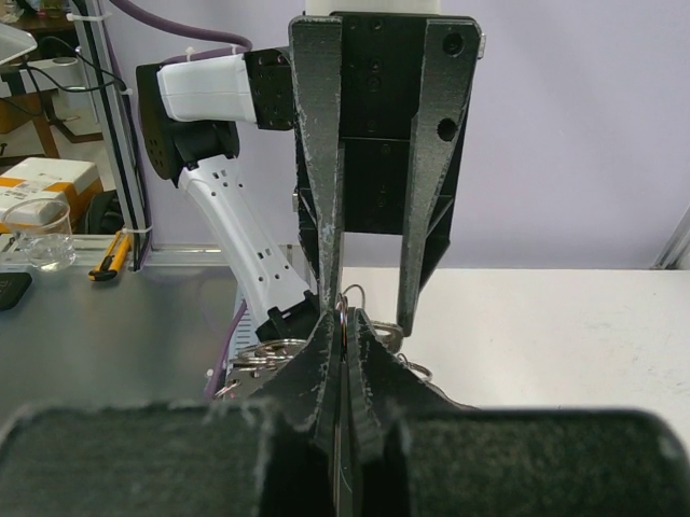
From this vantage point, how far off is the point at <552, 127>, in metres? ~0.737 metres
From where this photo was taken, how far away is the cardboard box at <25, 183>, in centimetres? ~118.5 centimetres
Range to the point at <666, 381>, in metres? ~0.658 metres
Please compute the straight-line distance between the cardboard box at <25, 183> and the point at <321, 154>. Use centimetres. ~129.1 centimetres
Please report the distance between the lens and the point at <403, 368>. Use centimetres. ~9.5 centimetres
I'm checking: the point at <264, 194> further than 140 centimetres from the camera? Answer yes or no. no
